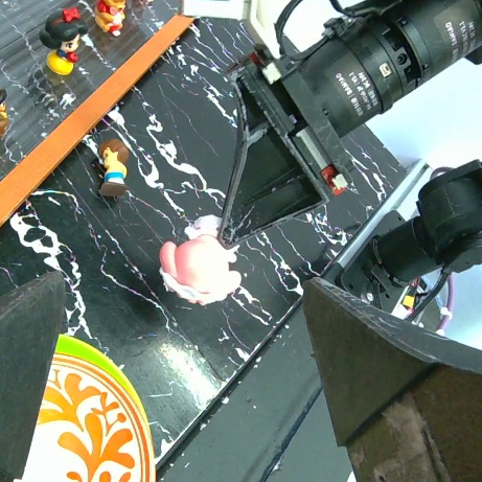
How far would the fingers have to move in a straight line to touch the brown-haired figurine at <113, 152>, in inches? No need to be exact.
The fingertips are 9 inches from the brown-haired figurine at <113, 152>.
